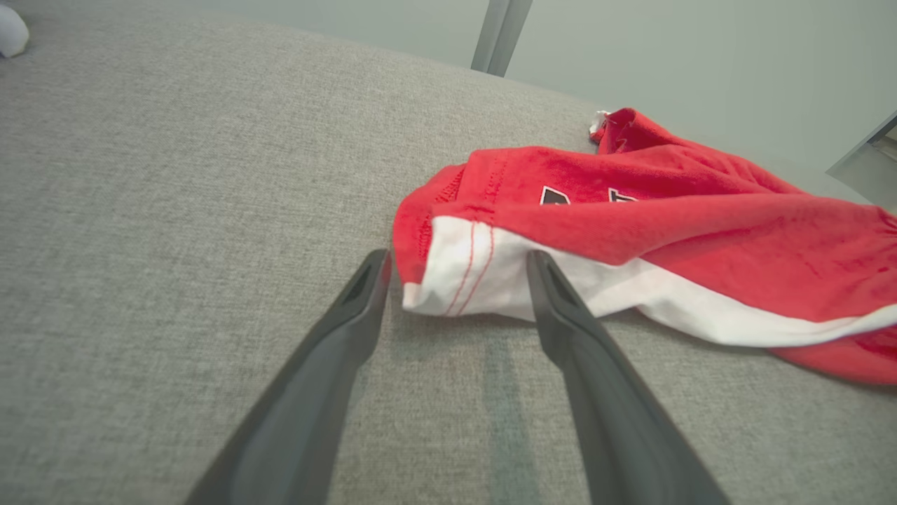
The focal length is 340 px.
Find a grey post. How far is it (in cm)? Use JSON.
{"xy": [499, 35], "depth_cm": 57.9}
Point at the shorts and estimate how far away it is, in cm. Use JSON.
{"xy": [701, 217], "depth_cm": 14.2}
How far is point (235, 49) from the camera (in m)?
0.212
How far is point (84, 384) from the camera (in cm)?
8.3
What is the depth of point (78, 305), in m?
0.094
